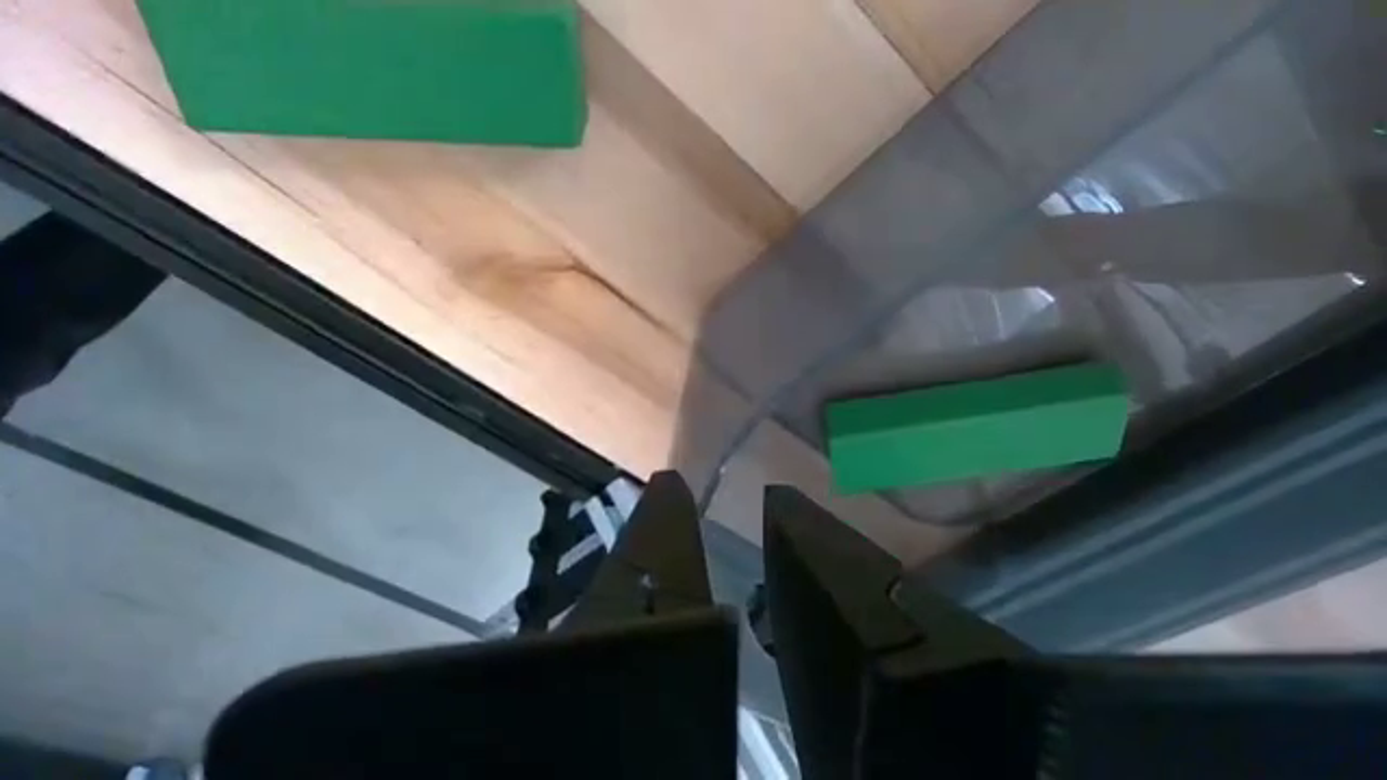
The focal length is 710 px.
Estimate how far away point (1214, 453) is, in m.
0.190
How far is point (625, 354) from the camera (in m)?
0.187
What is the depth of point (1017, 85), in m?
0.140
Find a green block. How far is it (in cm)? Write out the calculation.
Position in the image: (456, 72)
Endpoints: (167, 73), (581, 73)
Apparent size = 581 - 167 = 414 px
Real size: about 7.5 cm
Depth = focal length * real size / apparent size = 710 * 7.5 / 414 = 12.9 cm
